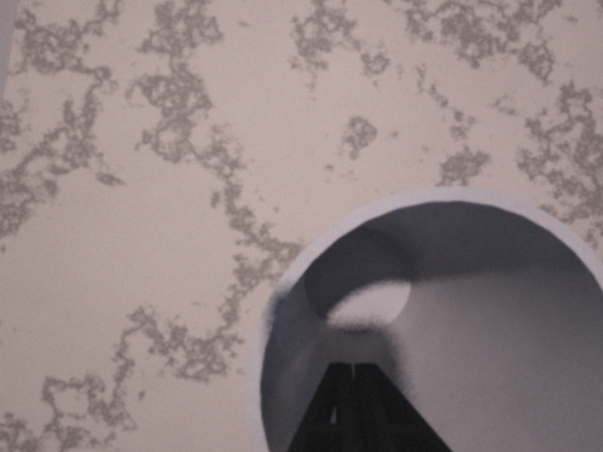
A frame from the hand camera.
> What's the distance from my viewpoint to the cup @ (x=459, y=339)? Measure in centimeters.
14.4 centimeters
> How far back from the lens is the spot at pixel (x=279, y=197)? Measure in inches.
7.5 inches
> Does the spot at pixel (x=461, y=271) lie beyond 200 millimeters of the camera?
no
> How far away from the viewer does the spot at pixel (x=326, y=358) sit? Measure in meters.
0.158 meters
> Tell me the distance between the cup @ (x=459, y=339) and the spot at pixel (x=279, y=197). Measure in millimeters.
101 millimeters
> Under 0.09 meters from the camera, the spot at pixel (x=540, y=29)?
no
